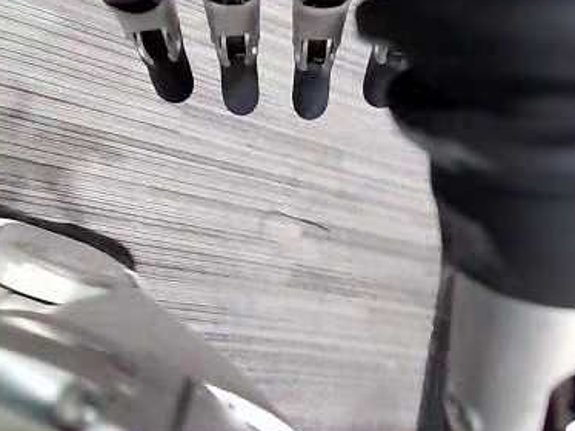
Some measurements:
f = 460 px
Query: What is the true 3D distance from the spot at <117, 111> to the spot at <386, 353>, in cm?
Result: About 49.0 cm.
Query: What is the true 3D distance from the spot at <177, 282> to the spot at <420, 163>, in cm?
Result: About 39.8 cm.
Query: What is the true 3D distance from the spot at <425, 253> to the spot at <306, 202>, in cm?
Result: About 20.9 cm.
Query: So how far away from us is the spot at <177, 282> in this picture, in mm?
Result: About 577 mm.
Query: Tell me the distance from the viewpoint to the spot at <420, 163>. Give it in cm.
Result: About 70.8 cm.
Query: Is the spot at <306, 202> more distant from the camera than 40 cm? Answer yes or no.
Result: Yes.
